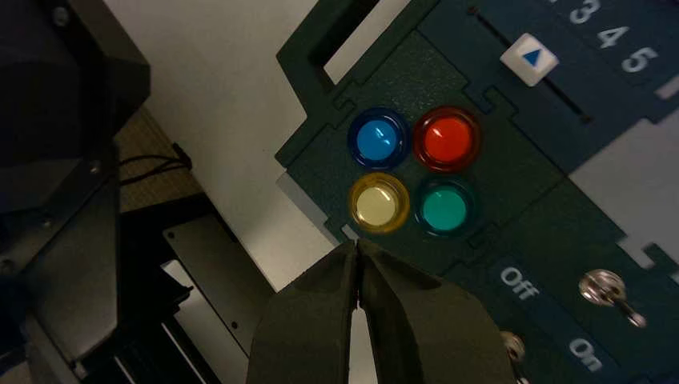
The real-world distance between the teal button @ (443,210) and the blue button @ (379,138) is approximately 5 centimetres.
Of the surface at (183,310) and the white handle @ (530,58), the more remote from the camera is the surface at (183,310).
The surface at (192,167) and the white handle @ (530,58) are 28 centimetres apart.
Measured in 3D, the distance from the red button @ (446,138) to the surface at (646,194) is 9 centimetres.
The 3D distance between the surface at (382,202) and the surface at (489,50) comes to 9 centimetres.
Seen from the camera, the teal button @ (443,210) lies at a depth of 16 centimetres.
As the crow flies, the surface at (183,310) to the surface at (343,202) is 31 centimetres.
